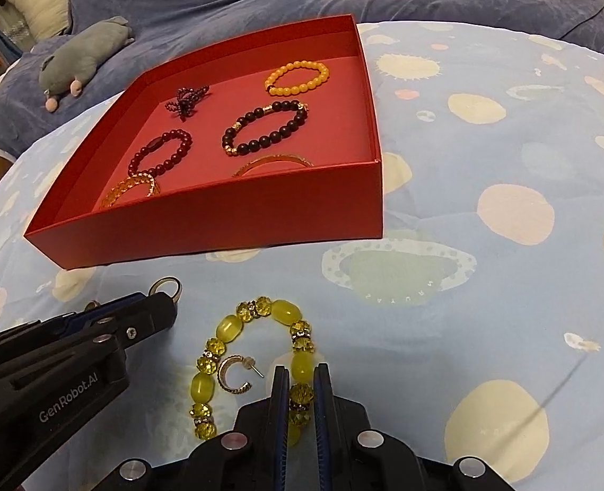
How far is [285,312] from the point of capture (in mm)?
150

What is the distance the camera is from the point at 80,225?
16.5cm

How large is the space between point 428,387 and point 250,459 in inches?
3.21

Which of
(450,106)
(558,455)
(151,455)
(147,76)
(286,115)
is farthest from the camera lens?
(147,76)

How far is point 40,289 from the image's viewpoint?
217 millimetres

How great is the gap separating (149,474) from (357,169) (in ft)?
0.398

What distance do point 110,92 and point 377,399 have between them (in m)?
1.091

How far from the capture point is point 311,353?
13.5 cm

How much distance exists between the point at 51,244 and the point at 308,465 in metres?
0.216

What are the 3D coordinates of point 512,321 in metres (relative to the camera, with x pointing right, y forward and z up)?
(0.094, 0.122, -0.030)

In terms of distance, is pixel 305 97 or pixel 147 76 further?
pixel 147 76

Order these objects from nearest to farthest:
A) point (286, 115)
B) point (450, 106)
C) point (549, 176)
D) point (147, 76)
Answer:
1. point (549, 176)
2. point (450, 106)
3. point (286, 115)
4. point (147, 76)

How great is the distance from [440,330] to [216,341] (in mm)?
104

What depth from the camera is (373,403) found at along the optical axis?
0.118 m

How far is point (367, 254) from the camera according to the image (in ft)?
0.522

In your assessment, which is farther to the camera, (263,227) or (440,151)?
(440,151)

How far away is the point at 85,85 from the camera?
2.747 ft

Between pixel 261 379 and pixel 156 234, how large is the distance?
98mm

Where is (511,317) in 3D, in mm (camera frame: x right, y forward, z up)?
(94, 123, -29)

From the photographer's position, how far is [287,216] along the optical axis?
0.153 metres

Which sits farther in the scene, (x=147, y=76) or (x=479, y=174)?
(x=147, y=76)

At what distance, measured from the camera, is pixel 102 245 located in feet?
0.598

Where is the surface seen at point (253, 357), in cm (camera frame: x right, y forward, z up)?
(-2.2, 14.2, -5.0)
